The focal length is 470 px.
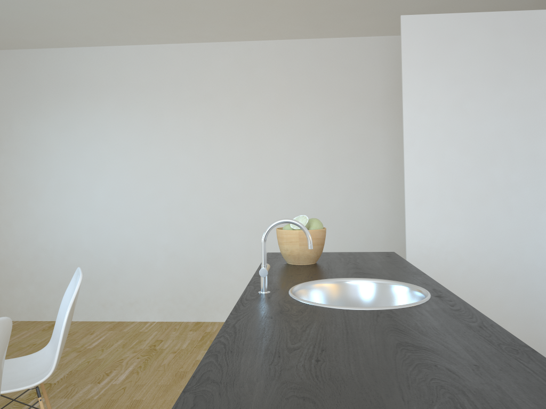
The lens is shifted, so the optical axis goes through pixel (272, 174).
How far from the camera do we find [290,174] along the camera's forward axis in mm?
4509

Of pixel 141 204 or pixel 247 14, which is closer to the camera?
pixel 247 14

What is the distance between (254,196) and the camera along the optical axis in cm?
453

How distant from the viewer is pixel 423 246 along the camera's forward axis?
307 cm

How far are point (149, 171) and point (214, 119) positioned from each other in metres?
0.81

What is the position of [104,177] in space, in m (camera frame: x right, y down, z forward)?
(-1.65, 0.02, 4.63)

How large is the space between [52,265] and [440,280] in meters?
3.62

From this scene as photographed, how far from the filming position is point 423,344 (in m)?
0.90

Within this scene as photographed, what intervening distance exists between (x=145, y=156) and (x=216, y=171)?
72 cm

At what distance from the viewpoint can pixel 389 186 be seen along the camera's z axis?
4.44 meters

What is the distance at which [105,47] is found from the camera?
4.68 meters

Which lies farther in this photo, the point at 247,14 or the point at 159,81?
the point at 159,81

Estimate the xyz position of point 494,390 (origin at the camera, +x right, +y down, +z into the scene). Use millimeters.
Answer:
(324, 316, 692)

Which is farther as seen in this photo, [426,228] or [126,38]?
[126,38]

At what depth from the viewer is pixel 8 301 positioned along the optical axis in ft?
15.3

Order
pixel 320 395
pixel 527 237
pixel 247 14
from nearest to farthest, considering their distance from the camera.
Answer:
pixel 320 395
pixel 527 237
pixel 247 14

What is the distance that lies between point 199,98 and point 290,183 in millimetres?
1215

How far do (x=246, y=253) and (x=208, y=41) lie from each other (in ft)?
6.82

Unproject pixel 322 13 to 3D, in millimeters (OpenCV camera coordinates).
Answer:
(407, -1331, 3892)

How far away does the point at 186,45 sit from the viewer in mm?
4618

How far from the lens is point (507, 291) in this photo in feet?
9.94

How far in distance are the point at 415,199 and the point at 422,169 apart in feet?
0.67

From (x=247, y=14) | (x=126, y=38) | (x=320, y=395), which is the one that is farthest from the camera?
(x=126, y=38)
